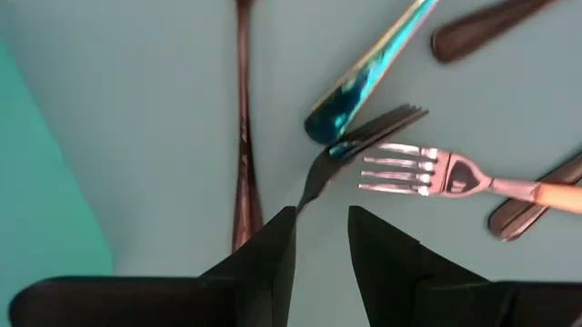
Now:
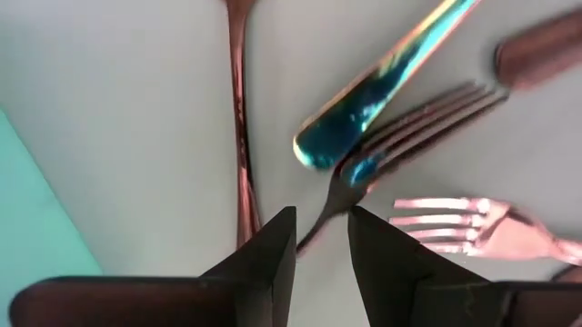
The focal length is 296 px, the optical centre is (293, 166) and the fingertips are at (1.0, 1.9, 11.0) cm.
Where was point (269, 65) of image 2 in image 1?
[268, 57]
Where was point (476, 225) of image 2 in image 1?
[429, 170]
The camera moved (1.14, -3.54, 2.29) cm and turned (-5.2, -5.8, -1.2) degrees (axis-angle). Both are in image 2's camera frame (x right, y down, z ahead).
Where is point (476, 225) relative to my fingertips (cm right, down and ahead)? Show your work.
Same point in image 1: (429, 170)
Lens distortion: small
Without the rotation = (429, 170) rotated by (5.2, 5.8, 1.2) degrees = (468, 146)
Shift in y = 146 - 225 = -79 px
Pixels from centre = 146 - 166 = -20 px
Depth = (focal length * move down - pixels from centre * move ahead) / shift = (296 * (-3.54) - (-20) * 2.29) / (-79) = (-1047.84 - (-45.8)) / (-79) = -1002.04 / (-79) = 12.7 cm
Right of the camera ~ 8.0 cm
Down from the camera ~ 2.6 cm
From the fingertips = (right, down, depth) - fingertips = (8.0, 2.6, 12.7) - (1.0, 1.9, 11.0) = (7.0, 0.7, 1.7) cm
Between the fingers? no
